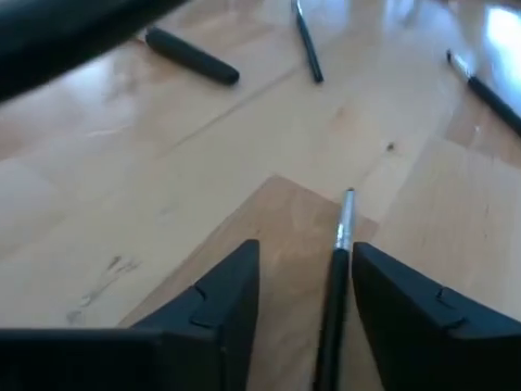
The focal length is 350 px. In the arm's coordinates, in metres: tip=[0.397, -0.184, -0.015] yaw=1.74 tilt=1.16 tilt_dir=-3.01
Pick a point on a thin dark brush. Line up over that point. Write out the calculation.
Thin dark brush: pixel (337, 285)
Going straight down, the gripper lands at: (309, 260)
Offset right in the picture ≈ 0.008 m
Offset up in the picture ≈ -0.008 m
Picture right, in the arm's axes = (cos(yaw), sin(yaw)) = (cos(1.74), sin(1.74)) = (-0.168, 0.986)
Picture up, in the arm's axes = (-sin(yaw), cos(yaw)) = (-0.986, -0.168)
Move = offset right × picture right + offset up × picture up = 0.008 × (-0.168, 0.986) + (-0.008) × (-0.986, -0.168) = (0.007, 0.009) m
New position = tip + move = (0.397, -0.184) + (0.007, 0.009) = (0.404, -0.175) m
Length of the move = √(0.007² + 0.009²) = 0.011 m
Lined up before the move (within 0.02 m)? 0.011 < 0.02, so yes
